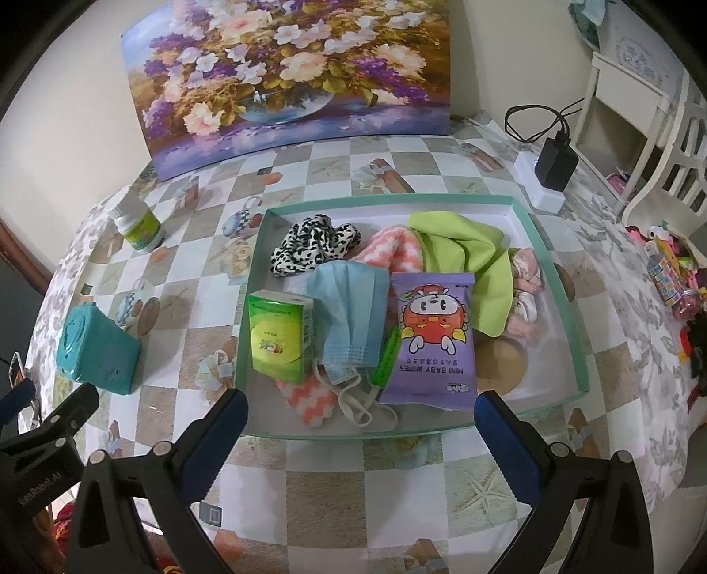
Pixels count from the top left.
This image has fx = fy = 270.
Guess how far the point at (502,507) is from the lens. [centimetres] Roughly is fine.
~15 centimetres
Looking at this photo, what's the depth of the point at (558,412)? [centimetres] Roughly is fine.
~18 centimetres
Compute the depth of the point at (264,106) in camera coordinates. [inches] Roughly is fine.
~14 inches
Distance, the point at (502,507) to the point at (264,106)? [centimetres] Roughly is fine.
~61 centimetres
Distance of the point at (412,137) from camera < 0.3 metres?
No
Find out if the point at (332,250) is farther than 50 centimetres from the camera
No
